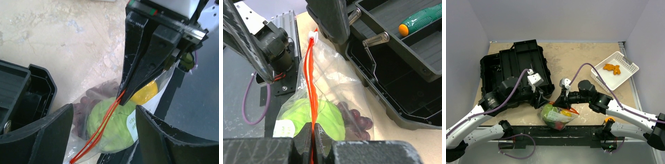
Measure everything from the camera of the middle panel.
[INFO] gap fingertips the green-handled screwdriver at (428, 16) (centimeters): 18.9
